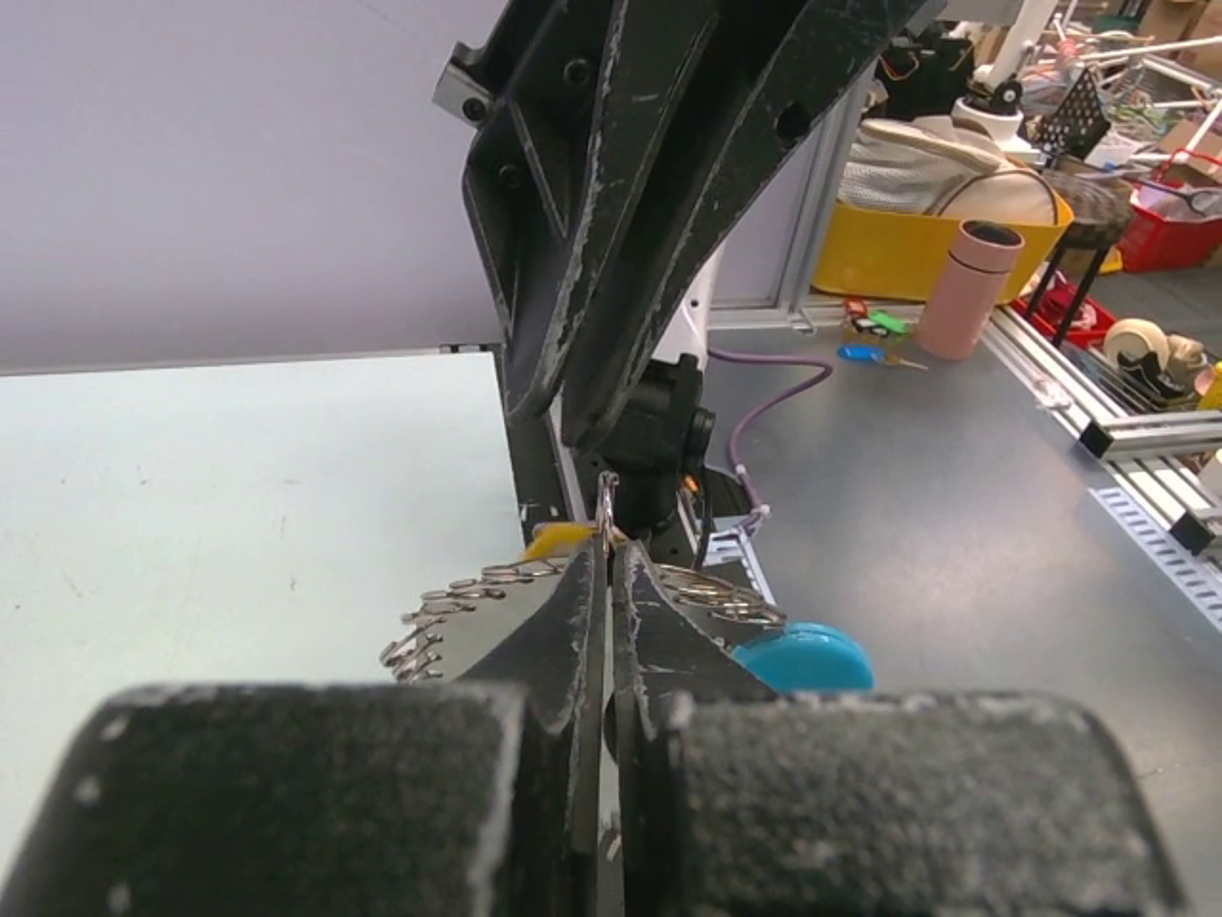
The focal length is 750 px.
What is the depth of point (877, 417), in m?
0.720
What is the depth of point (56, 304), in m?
0.678
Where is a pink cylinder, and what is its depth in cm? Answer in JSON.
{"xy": [986, 249], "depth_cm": 72.7}
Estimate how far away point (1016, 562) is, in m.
0.595
